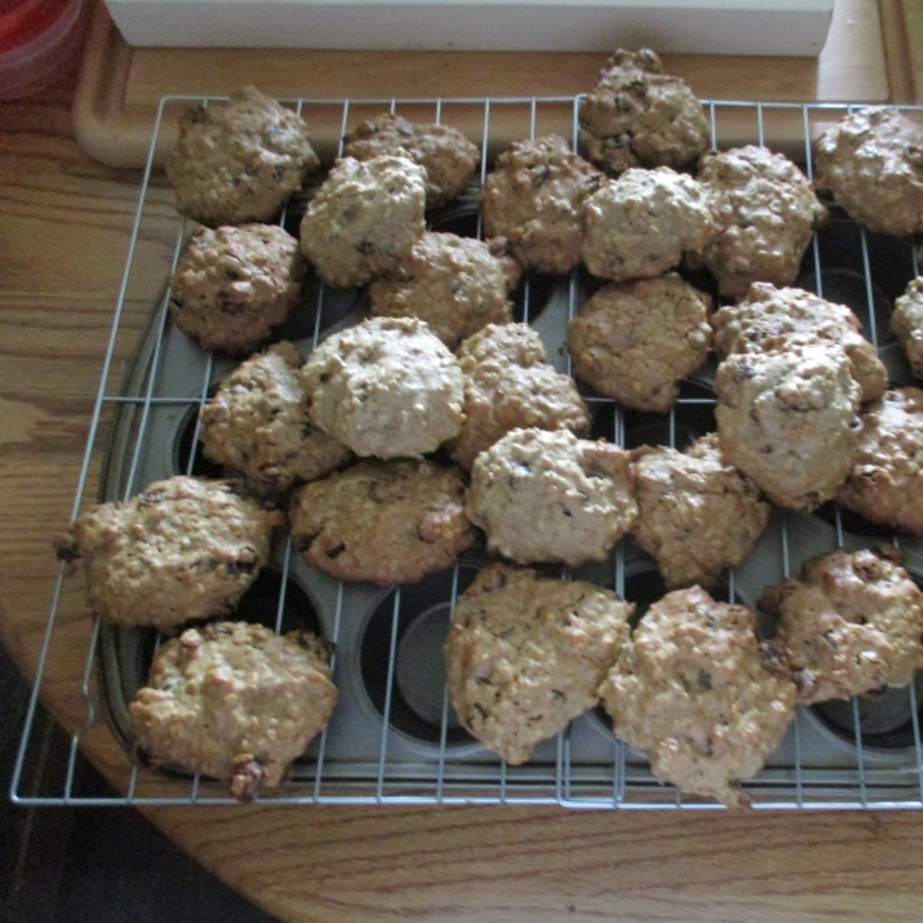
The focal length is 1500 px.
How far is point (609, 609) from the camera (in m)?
0.61
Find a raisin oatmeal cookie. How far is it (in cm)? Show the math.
Pixel: (700, 694)
Endpoints: (666, 596), (739, 806)
Apparent size = √((739 - 666)² + (806 - 596)²) = 222 px
Real size ≈ 8.8 cm
Distance from the camera = focal length · real size / apparent size = 1500 · 8.8 / 222 = 59.5 cm
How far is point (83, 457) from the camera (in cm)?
70.2
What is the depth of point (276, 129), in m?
0.71
